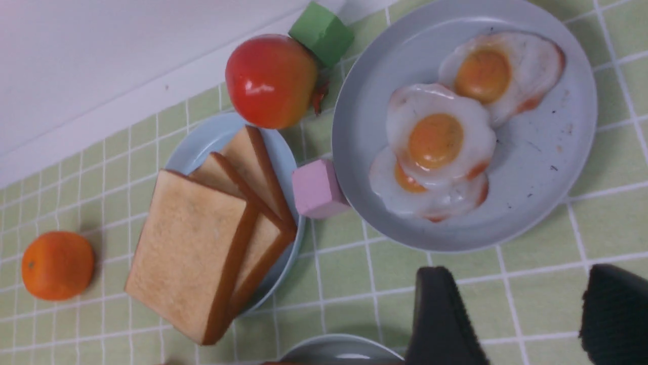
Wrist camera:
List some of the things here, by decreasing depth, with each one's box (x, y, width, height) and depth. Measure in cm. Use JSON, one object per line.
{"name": "orange fruit", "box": [22, 231, 73, 70], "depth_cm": 49.5}
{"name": "light blue plate", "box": [165, 113, 140, 200], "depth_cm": 45.2}
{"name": "bread slice", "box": [221, 125, 75, 106], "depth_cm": 41.5}
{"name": "bread slice", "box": [125, 170, 133, 175], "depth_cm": 38.4}
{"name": "green cube", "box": [289, 2, 65, 65], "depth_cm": 37.9}
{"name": "bread slice", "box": [189, 152, 106, 168], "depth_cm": 36.3}
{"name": "red apple", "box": [225, 34, 98, 95], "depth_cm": 35.2}
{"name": "pink cube", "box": [292, 159, 58, 60], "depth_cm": 34.8}
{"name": "fried egg", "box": [369, 147, 120, 75], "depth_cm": 34.3}
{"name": "fried egg", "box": [386, 84, 110, 104], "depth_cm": 31.9}
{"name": "fried egg", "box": [439, 31, 126, 97], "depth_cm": 31.6}
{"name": "large gray plate", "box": [332, 0, 265, 252], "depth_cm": 30.1}

